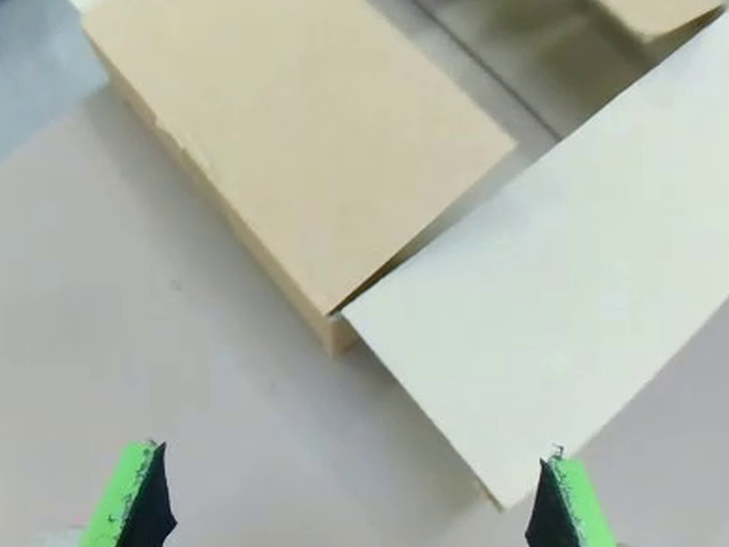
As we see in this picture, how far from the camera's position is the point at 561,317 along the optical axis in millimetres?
323

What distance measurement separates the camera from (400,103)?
33.2 centimetres

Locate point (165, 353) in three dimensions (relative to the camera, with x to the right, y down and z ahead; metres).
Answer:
(-0.126, 0.051, 0.420)

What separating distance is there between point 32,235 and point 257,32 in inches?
8.78

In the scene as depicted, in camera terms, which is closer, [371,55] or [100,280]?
[371,55]

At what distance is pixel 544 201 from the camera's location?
34.3 cm

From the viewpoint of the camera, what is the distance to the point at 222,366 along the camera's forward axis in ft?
1.37

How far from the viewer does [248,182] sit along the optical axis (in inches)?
13.43

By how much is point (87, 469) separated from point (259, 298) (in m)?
0.16

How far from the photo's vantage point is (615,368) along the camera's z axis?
31.6cm

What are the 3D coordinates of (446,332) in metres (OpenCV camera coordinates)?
(0.039, 0.028, 0.319)

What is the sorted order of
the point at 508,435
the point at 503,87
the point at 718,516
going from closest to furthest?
the point at 508,435
the point at 718,516
the point at 503,87

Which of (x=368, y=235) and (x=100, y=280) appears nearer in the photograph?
(x=368, y=235)

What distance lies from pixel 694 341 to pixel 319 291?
10.99 inches

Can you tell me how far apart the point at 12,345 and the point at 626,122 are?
0.41 metres

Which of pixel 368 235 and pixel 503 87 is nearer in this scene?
pixel 368 235

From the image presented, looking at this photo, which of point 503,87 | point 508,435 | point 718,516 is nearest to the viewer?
point 508,435

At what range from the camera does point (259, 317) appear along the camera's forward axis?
42.9 centimetres

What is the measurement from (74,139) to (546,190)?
33.5 centimetres

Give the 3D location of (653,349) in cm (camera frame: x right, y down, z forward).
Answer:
(14.5, 3.7, 31.9)

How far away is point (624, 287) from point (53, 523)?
366mm

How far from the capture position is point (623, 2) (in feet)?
1.17

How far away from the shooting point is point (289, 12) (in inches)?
13.77
